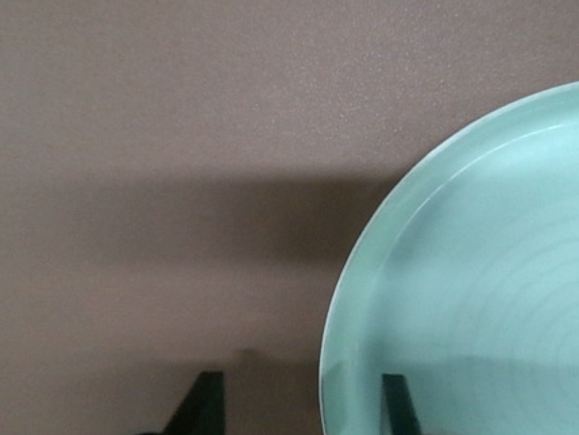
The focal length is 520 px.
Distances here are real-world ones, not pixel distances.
Q: distance between the point at x=527, y=177 and the point at x=319, y=85?
=> ~7.1 centimetres
Q: distance between the point at x=489, y=135 and the point at x=355, y=66?
=> ~4.7 centimetres
Q: distance between the point at x=46, y=53 and the point at x=165, y=366?
=> ~11.2 centimetres
Work out how far the point at x=165, y=366 is from the camera's viewpoint.
=> ~18.5 centimetres
At what distance from the camera does the point at x=319, y=85 appear?
=> ~16.5 centimetres
